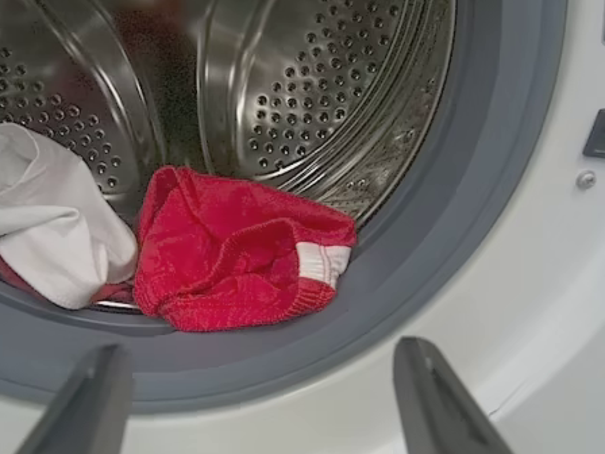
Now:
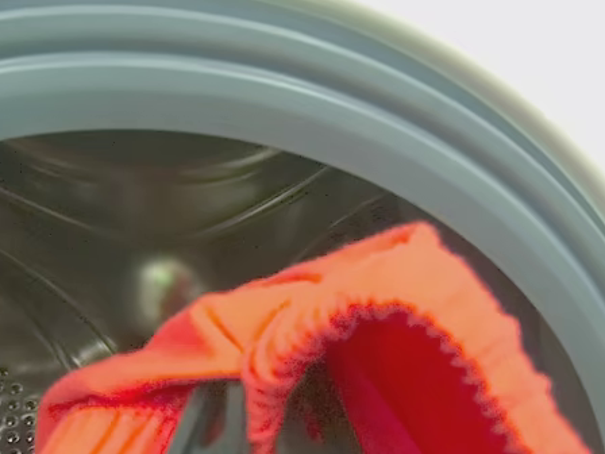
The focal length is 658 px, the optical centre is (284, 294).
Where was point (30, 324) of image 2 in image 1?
[25, 0]
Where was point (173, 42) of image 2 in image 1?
out of view
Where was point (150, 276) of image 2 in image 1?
out of view
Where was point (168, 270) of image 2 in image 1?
out of view
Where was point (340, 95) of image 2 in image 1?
out of view
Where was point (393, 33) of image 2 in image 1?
out of view
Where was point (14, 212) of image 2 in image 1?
out of view
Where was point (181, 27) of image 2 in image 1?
out of view
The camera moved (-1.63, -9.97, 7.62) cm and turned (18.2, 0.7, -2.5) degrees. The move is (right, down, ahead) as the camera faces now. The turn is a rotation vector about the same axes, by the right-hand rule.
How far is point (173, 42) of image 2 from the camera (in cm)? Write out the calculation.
In image 1: out of view, so can't triangulate
Depth ≈ 14.3 cm
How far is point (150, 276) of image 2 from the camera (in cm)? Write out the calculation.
In image 1: out of view, so can't triangulate
Depth ≈ 50.9 cm
